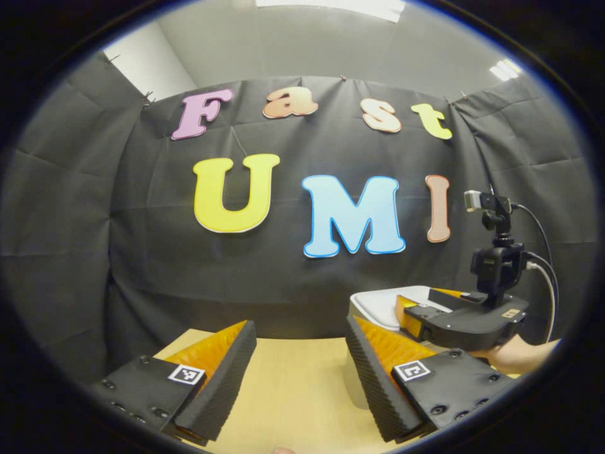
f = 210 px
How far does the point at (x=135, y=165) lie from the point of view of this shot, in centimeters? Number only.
73.7
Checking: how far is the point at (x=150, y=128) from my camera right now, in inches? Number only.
30.4
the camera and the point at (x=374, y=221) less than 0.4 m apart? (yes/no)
No
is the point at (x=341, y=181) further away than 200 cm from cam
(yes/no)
No
